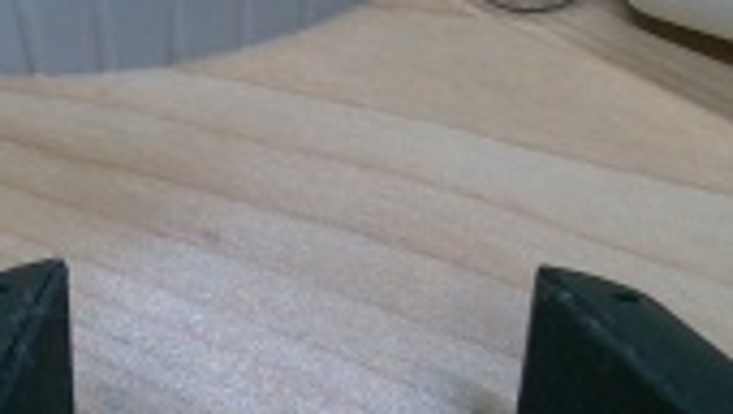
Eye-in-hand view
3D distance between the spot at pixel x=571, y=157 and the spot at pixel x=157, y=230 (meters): 0.058
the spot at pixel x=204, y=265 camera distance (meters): 0.119
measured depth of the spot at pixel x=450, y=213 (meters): 0.128
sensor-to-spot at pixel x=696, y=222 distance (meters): 0.133
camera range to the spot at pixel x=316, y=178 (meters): 0.129
